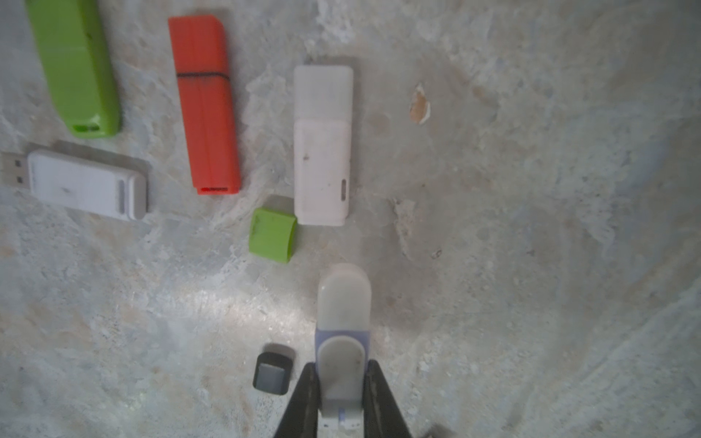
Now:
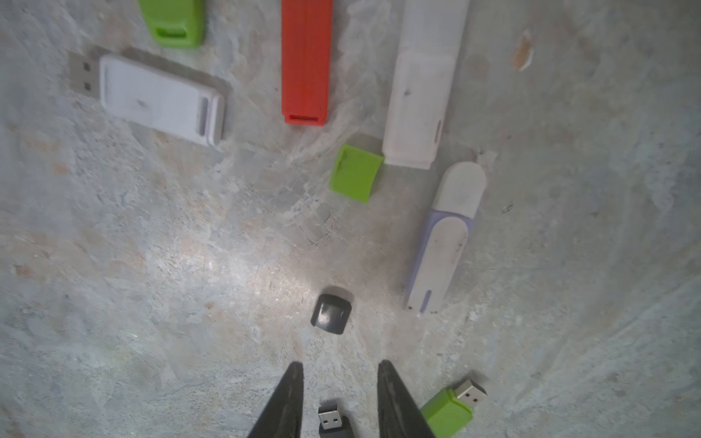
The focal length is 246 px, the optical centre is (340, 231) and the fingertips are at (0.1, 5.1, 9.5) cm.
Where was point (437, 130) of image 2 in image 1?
[343, 188]
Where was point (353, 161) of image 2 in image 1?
[266, 224]
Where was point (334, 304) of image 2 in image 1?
[272, 364]
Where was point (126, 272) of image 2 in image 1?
[73, 342]
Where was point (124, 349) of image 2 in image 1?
[79, 418]
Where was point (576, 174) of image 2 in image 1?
[501, 214]
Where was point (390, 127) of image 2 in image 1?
[297, 190]
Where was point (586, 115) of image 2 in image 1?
[498, 157]
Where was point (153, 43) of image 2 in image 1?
[76, 136]
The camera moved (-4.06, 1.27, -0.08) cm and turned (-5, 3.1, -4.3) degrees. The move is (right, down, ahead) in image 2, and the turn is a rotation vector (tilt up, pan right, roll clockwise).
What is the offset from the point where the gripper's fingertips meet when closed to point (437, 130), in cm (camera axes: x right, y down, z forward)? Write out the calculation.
Same point in image 1: (343, 188)
Lens distortion: small
Corrected for the turn = (343, 188) rotated by (5, -3.1, 4.3) degrees = (334, 165)
Shift in x = 334 − 437 = -103 px
Pixels from centre = 334 − 340 = -6 px
Depth = (focal length × move right − pixels from centre × move ahead) / shift = (246 × (-4.06) − (-6) × (-0.08)) / (-103) = (-998.76 − 0.48) / (-103) = -999.24 / (-103) = 9.7 cm
Right of the camera ≈ 3.8 cm
Down from the camera ≈ -3.7 cm
From the fingertips = (right, down, depth) − fingertips = (3.8, -3.7, 9.7) − (0.1, 5.1, 9.5) = (3.7, -8.8, 0.2) cm
Is that point where the fingertips would close? no
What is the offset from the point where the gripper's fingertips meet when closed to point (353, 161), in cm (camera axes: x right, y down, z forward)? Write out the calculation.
Same point in image 1: (266, 224)
Lens distortion: small
Corrected for the turn = (266, 224) rotated by (5, -3.1, 4.3) degrees = (252, 196)
Shift in x = 252 − 353 = -101 px
Pixels from centre = 252 − 340 = -88 px
Depth = (focal length × move right − pixels from centre × move ahead) / shift = (246 × (-4.06) − (-88) × (-0.08)) / (-101) = (-998.76 − 7.04) / (-101) = -1005.8 / (-101) = 10.0 cm
Right of the camera = (x − centre x) × depth / focal length = (353 − 340) × 10.0 / 246 = 0.5 cm
Down from the camera = (y − centre y) × depth / focal length = (161 − 231) × 10.0 / 246 = -2.8 cm
From the fingertips = (right, down, depth) − fingertips = (0.5, -2.8, 10.0) − (0.1, 5.1, 9.5) = (0.4, -7.9, 0.5) cm
Is that point where the fingertips would close? no
